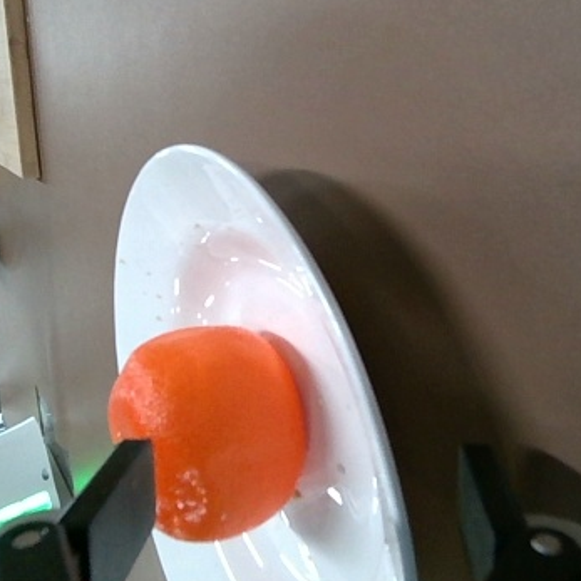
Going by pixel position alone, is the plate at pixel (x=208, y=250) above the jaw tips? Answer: yes
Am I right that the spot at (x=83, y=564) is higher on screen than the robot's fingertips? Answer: no
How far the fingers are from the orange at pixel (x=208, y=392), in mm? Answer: 56 mm
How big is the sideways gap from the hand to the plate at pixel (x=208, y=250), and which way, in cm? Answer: 4.5 cm left
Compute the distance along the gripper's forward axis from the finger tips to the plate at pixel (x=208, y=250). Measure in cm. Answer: 9.7 cm
